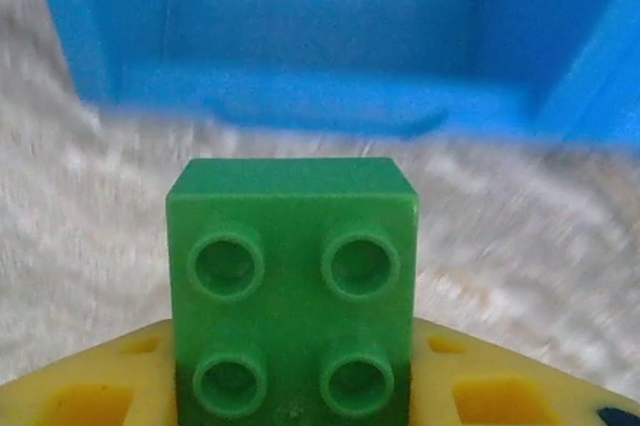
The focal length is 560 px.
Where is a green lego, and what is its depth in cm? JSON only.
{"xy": [295, 252], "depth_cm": 7.2}
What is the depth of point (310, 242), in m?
0.071
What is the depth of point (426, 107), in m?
0.174
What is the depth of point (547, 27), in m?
0.170
